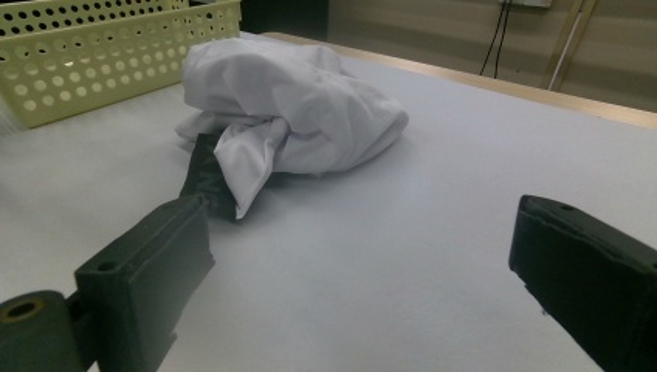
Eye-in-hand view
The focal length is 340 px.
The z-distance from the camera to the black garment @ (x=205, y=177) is 22.8 cm.
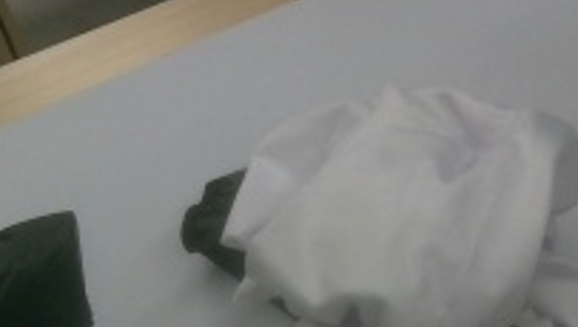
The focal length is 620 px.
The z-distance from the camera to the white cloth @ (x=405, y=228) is 17.4 cm.
